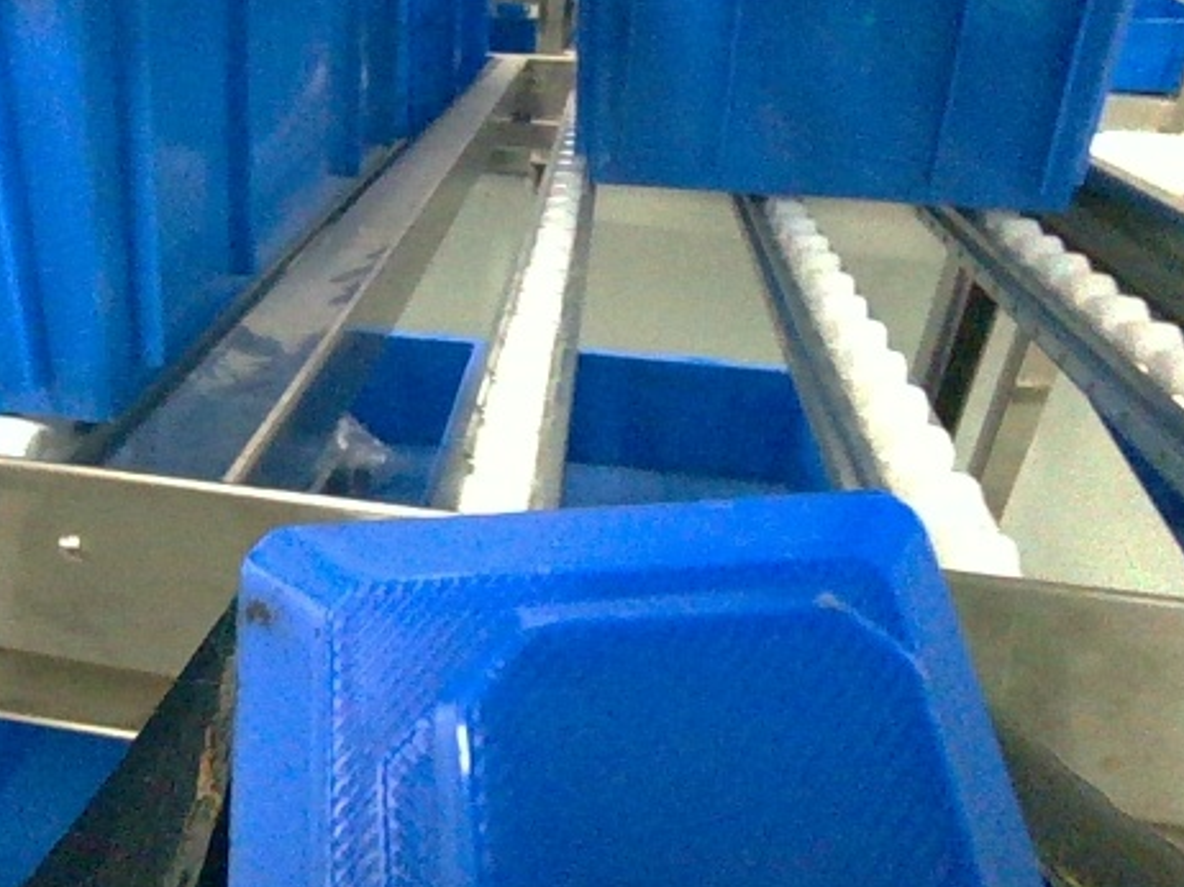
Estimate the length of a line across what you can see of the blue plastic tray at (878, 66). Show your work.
True size ≈ 31.8 cm
Endpoints: (581, 63), (1111, 70)
Size in the image = √((1111 − 581)² + (70 − 63)²) = 530 px
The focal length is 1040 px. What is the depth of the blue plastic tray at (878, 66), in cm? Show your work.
Distance from the camera = focal length × true size / size in the image = 1040 × 31.8 / 530 = 62.4 cm
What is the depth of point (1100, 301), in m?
0.54
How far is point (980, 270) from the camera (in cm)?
66.4
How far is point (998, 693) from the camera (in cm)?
27.5
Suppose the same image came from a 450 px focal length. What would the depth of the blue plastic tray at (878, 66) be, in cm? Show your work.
Distance from the camera = focal length × true size / size in the image = 450 × 31.8 / 530 = 27.0 cm
